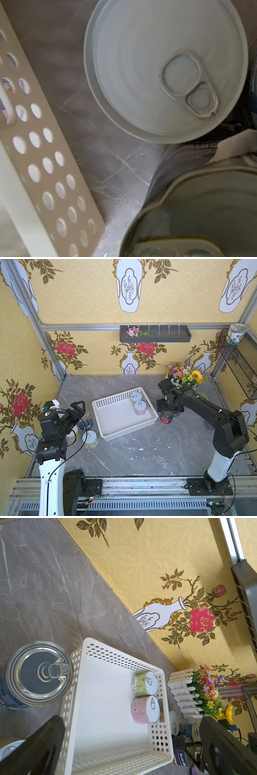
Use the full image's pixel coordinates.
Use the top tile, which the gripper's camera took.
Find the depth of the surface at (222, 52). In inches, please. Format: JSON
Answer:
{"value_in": 5.0}
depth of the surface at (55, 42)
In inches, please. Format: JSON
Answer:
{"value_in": 8.0}
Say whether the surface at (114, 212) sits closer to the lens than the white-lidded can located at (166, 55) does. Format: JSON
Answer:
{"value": false}
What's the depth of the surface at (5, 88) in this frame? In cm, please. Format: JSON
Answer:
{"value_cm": 15.9}
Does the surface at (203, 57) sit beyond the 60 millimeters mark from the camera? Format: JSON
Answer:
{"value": true}
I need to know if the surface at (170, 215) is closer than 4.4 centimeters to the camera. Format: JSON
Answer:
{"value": false}
